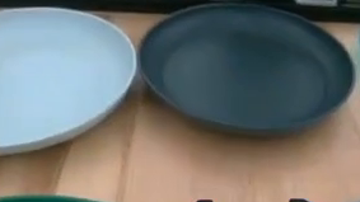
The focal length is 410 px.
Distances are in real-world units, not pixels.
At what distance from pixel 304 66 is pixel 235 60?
66mm

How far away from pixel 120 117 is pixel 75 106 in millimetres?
38

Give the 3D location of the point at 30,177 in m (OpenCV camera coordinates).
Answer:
(-0.106, 0.055, 0.299)

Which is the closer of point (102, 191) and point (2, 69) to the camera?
point (102, 191)

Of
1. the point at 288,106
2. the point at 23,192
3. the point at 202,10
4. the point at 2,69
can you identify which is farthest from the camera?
the point at 202,10

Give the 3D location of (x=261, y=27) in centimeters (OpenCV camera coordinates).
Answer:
(8.5, -7.6, 43.5)

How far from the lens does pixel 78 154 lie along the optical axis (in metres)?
0.317

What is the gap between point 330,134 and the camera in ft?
1.101

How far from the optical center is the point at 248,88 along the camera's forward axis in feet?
1.213

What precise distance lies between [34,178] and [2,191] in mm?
22

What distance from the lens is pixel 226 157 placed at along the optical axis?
1.032ft

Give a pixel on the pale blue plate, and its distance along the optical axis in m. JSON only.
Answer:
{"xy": [10, 75], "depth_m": 0.387}

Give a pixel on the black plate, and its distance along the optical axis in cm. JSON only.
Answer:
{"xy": [246, 64], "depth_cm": 39.8}

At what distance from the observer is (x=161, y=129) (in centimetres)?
33.9

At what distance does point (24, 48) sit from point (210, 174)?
0.233 meters

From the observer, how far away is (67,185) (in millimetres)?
294

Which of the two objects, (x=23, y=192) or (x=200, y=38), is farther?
(x=200, y=38)

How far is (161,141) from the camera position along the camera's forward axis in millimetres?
329

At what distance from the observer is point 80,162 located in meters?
0.311
